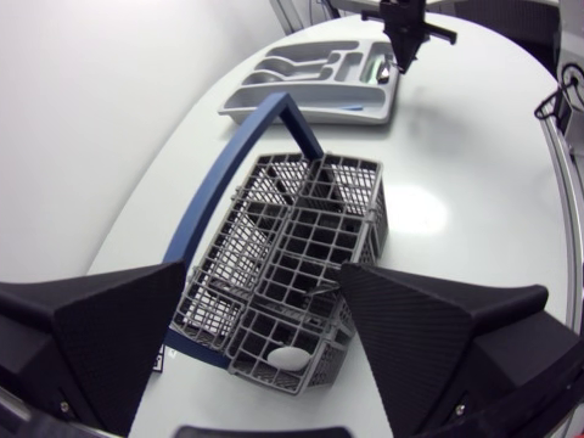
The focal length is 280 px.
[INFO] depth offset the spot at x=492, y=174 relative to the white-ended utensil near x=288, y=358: 0.15 meters
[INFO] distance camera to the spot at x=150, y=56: 0.60 meters
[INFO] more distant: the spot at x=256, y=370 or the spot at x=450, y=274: the spot at x=450, y=274
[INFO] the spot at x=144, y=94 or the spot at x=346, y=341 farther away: the spot at x=144, y=94
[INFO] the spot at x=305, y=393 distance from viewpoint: 0.27 meters
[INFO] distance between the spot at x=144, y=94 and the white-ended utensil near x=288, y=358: 0.73 meters
